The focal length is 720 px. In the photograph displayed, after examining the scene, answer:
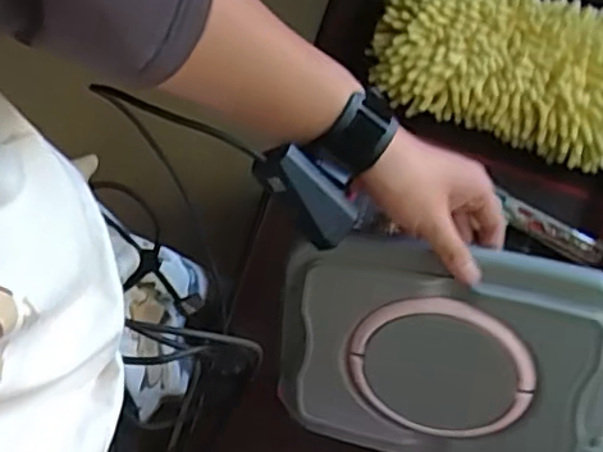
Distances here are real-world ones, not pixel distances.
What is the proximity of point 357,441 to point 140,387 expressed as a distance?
0.178 metres

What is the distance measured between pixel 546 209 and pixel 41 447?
1.686ft

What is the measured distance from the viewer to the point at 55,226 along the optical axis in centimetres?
37.1

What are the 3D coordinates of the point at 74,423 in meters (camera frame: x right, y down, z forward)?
(-0.117, 0.102, 0.366)

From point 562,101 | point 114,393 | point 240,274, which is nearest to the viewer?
point 114,393

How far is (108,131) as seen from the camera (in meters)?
0.594

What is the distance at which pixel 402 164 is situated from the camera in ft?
1.482

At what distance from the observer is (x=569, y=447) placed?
1.693ft

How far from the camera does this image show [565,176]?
68.7 cm

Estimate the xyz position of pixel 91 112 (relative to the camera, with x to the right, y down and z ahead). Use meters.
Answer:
(-0.168, -0.091, 0.582)

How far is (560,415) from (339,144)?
0.256 m

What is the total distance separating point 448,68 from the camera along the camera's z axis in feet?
2.185

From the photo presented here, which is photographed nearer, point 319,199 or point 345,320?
point 319,199

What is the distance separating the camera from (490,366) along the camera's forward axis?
29.13 inches

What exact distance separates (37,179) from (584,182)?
510 millimetres

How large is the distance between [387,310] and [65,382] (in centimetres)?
24.2

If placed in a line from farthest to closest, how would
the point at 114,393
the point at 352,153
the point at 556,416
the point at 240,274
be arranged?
1. the point at 240,274
2. the point at 556,416
3. the point at 352,153
4. the point at 114,393

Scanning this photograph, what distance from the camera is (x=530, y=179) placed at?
692 millimetres

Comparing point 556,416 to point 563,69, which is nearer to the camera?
point 556,416

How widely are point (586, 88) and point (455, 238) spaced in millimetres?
269

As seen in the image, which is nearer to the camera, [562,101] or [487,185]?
[487,185]

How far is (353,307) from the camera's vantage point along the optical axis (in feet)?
1.723

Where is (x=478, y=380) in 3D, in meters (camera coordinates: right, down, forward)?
(0.186, 0.163, 0.744)
